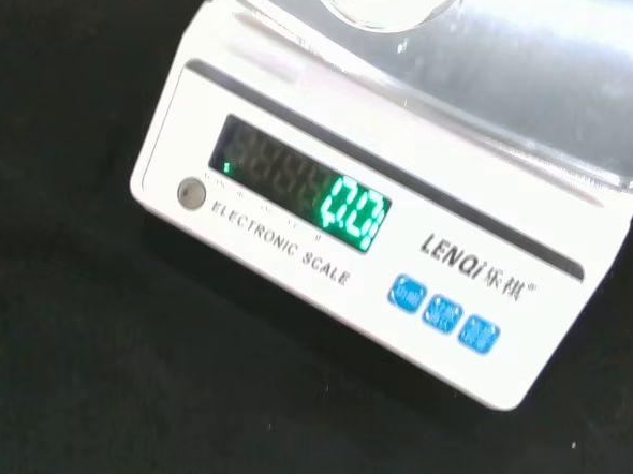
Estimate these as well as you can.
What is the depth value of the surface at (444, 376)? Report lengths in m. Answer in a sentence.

The distance from the camera to the surface at (444, 376) is 0.272 m.

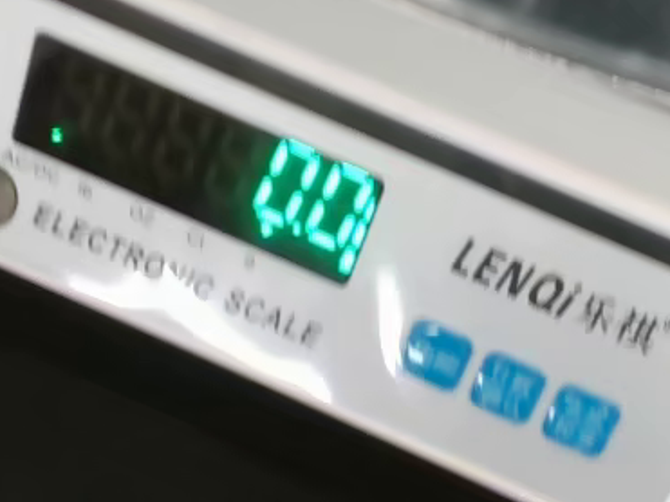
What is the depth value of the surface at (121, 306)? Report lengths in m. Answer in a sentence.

The distance from the camera to the surface at (121, 306) is 0.243 m.

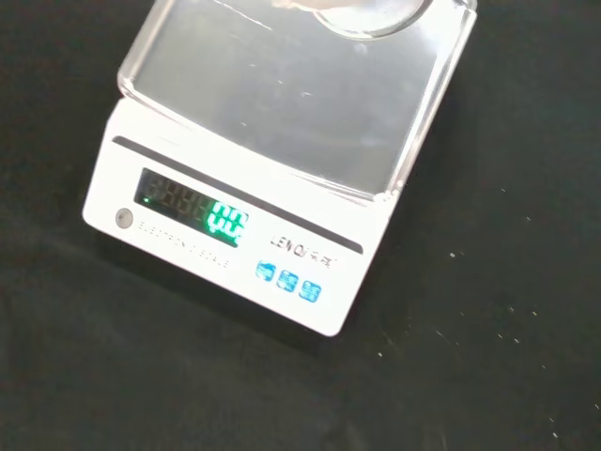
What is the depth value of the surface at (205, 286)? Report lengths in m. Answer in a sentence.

The distance from the camera to the surface at (205, 286) is 0.406 m.

